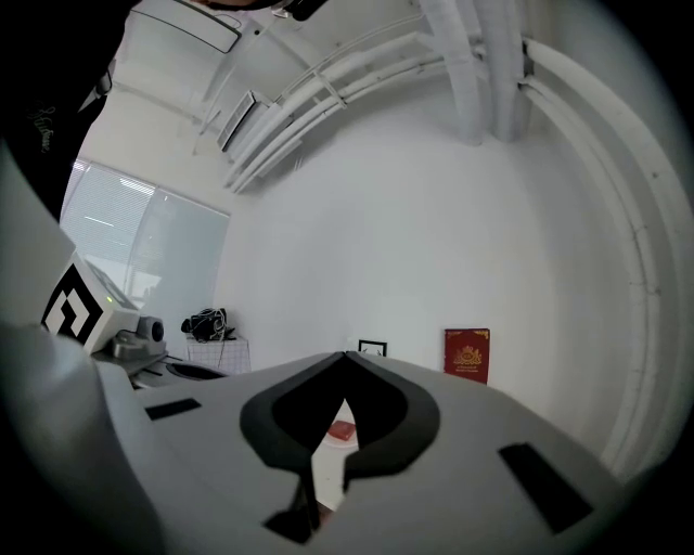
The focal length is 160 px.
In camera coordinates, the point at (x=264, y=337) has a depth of 4.4 feet.
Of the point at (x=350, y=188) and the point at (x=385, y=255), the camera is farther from the point at (x=350, y=188).
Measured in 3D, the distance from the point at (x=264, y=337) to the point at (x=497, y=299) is 5.4 feet.
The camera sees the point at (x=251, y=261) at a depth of 5.9 feet.
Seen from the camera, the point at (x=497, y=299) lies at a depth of 1.7 feet.
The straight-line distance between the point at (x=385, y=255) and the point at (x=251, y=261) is 5.4 feet.
